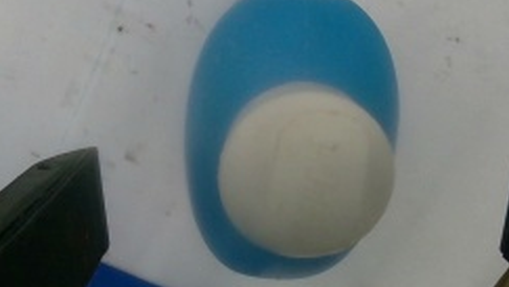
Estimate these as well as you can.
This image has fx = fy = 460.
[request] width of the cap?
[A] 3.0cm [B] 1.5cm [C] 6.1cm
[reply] [A] 3.0cm
